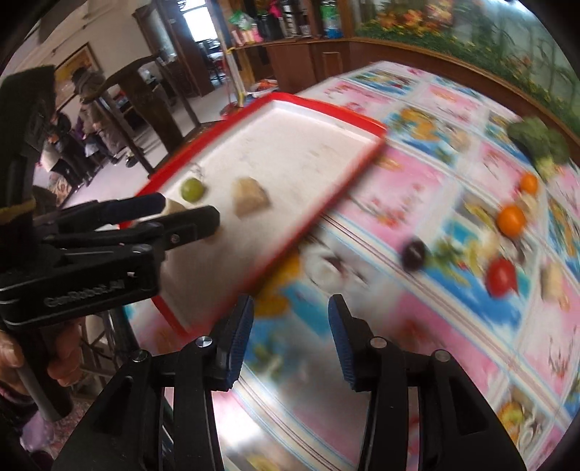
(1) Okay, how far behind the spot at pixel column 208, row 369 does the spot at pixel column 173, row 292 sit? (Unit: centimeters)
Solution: 11.9
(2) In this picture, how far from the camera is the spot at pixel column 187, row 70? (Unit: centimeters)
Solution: 237.6
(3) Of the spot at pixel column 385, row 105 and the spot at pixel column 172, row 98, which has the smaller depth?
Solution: spot at pixel column 385, row 105
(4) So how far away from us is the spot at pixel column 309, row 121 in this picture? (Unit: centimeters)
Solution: 28.0
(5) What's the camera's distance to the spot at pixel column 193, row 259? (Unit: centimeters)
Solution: 19.9
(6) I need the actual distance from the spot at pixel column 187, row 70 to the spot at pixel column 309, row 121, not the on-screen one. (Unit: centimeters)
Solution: 356.6
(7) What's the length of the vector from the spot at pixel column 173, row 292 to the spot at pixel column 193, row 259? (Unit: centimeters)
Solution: 3.8
